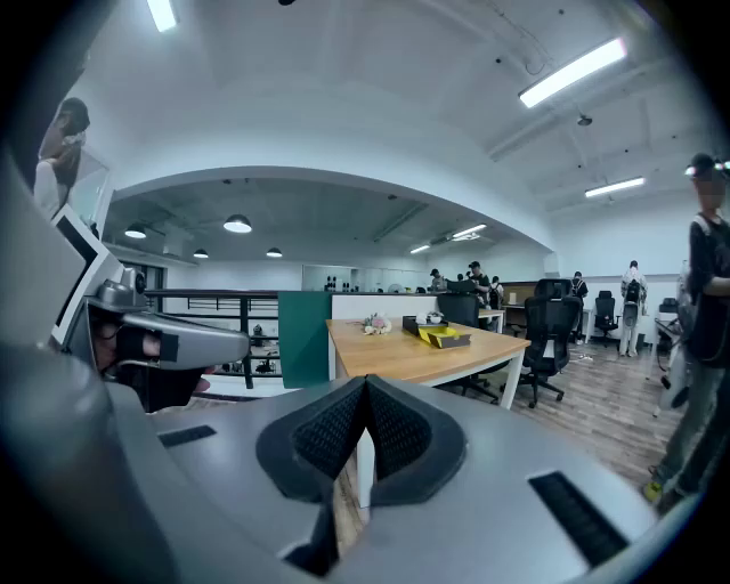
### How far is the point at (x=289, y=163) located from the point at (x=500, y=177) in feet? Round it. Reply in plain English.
The vector from the point at (x=289, y=163) to the point at (x=500, y=177) has a length of 11 ft.

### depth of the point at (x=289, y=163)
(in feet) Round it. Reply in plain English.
From where the picture was taken, the point at (x=289, y=163) is about 4 ft away.

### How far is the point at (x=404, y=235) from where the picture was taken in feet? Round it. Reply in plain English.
The camera depth at the point at (x=404, y=235) is 19 ft.

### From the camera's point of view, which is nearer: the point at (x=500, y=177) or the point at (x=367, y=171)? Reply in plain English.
Of the point at (x=500, y=177) and the point at (x=367, y=171), the camera is closer to the point at (x=367, y=171).

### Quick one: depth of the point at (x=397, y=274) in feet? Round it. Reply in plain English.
From the lens, the point at (x=397, y=274) is about 19 ft away.

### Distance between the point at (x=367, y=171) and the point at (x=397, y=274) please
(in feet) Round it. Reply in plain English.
The straight-line distance between the point at (x=367, y=171) and the point at (x=397, y=274) is 14 ft.

